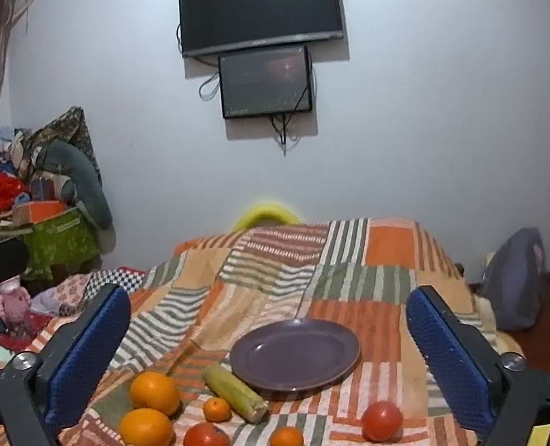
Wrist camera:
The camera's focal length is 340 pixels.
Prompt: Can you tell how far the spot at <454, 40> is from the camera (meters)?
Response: about 1.24 m

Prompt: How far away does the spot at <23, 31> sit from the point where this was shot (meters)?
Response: about 1.52 m

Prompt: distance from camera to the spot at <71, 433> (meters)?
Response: about 0.32 m

